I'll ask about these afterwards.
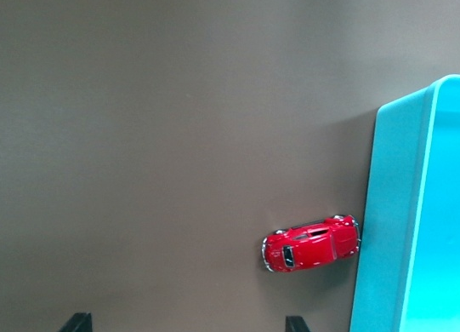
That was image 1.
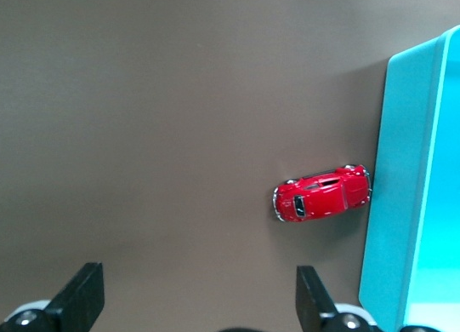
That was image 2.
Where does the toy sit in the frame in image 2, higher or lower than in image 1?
higher
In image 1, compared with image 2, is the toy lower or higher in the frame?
lower
